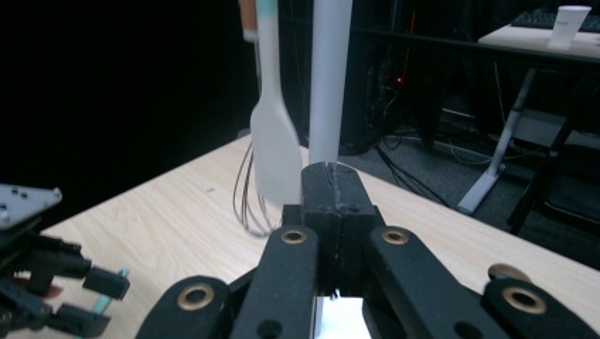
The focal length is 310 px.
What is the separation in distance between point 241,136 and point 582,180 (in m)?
1.492

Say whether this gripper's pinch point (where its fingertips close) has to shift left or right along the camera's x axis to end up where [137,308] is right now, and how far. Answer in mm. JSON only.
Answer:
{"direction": "left", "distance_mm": 197}

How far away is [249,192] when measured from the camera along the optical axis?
1.739ft

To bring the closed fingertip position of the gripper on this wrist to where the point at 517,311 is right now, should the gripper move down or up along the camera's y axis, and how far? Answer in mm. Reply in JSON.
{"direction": "down", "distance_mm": 16}

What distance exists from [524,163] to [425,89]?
2.230 feet

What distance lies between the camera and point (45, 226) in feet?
3.599

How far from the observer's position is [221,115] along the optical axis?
1564 mm

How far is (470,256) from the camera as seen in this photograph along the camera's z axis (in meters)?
0.410

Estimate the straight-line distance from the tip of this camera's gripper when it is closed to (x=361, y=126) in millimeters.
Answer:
1743

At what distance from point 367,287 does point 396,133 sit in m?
2.070

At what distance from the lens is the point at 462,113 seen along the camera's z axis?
2028 millimetres

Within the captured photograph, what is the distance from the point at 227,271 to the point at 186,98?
1.139m

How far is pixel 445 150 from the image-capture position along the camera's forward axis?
72.50 inches

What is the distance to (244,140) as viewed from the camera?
692 mm

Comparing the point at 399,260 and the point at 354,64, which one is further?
the point at 354,64

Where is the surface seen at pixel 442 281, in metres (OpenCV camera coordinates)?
(0.025, 0.020, 0.054)

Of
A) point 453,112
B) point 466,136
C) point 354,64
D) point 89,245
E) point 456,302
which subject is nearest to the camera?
point 456,302

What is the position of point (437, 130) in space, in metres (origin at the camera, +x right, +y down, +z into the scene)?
(0.907, -0.252, 2.009)

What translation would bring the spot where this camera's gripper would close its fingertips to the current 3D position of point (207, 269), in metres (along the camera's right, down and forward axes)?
(-0.129, 0.124, 0.288)

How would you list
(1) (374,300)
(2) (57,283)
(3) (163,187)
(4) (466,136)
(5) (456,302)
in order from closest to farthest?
(5) (456,302) → (1) (374,300) → (2) (57,283) → (3) (163,187) → (4) (466,136)

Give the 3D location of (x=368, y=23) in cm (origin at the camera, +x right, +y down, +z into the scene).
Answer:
(32.5, -68.7, 144.0)

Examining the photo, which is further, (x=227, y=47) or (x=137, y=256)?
(x=227, y=47)

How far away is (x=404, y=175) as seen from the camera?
164.2 cm

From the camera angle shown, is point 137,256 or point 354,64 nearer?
point 137,256

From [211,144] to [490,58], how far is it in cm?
124.5

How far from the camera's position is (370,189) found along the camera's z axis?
53.3 cm

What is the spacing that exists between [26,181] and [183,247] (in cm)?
93.0
